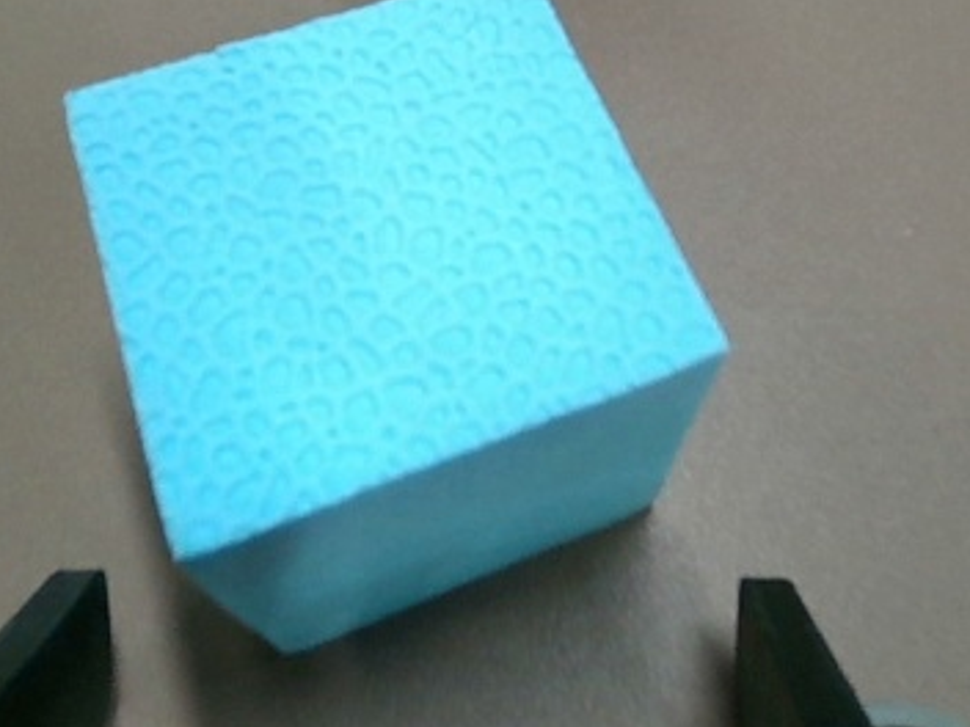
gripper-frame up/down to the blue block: up: 51 mm
